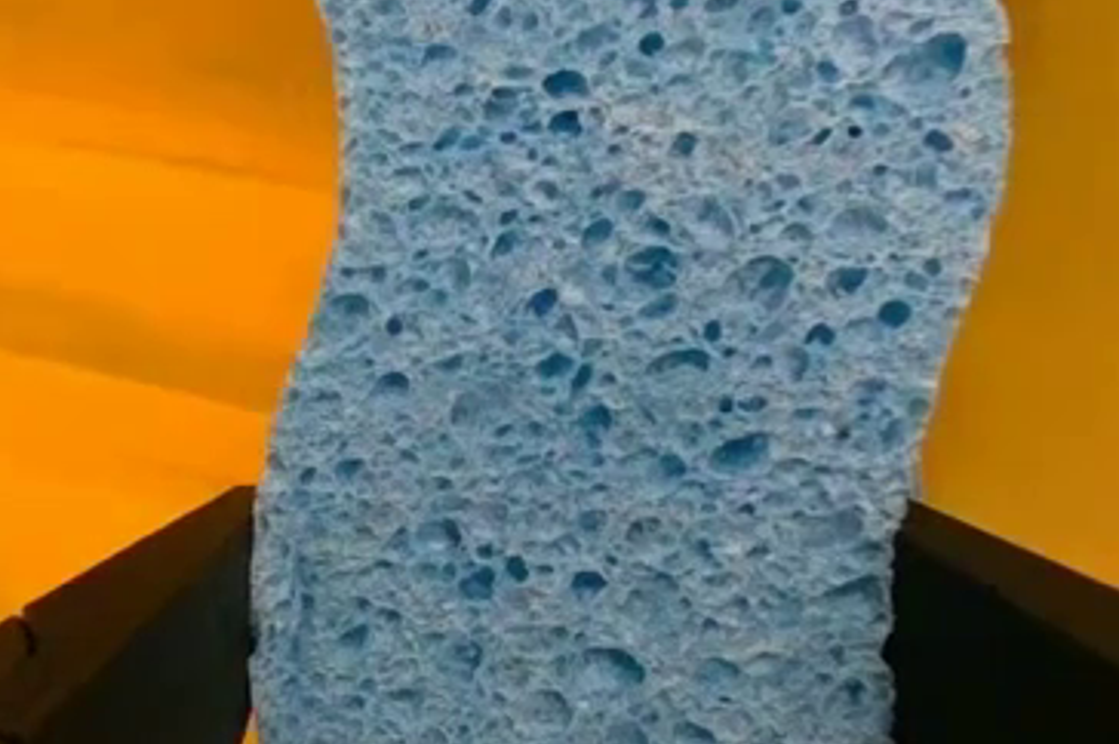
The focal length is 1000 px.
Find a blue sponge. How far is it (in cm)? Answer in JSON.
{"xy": [662, 13], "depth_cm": 8.3}
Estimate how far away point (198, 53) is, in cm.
18.4
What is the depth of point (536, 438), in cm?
8.8
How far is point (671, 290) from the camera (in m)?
0.085
